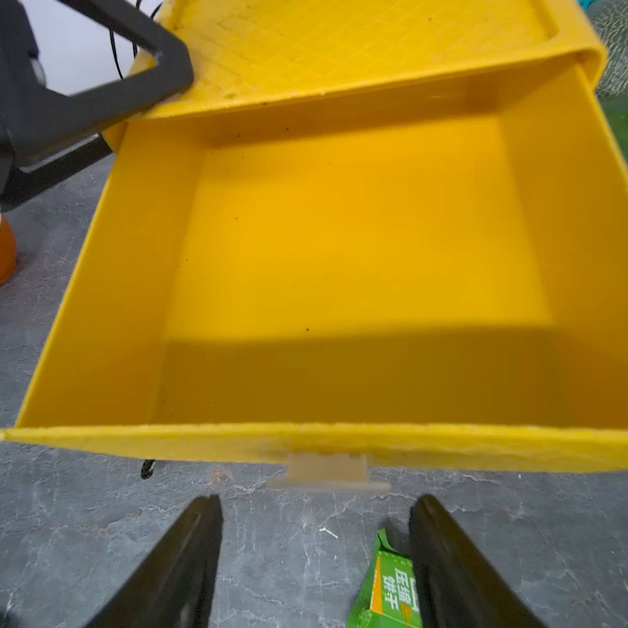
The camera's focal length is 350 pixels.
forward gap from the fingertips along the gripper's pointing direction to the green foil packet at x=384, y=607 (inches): 2.2
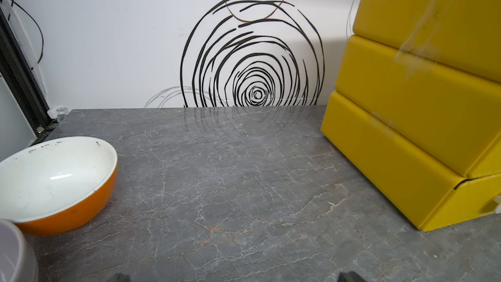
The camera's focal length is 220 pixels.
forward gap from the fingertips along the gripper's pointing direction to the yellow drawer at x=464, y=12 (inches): 5.9
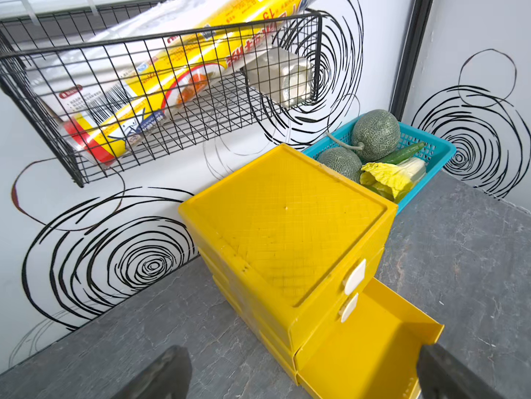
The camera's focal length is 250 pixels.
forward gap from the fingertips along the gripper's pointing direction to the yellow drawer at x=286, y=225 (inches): 7.3
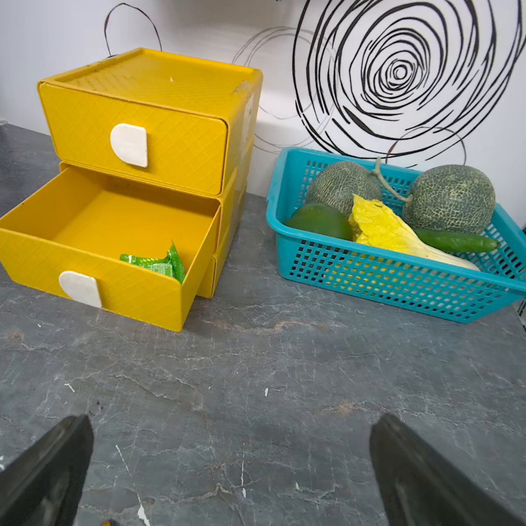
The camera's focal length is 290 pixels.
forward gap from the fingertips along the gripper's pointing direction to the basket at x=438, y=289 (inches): 10.2
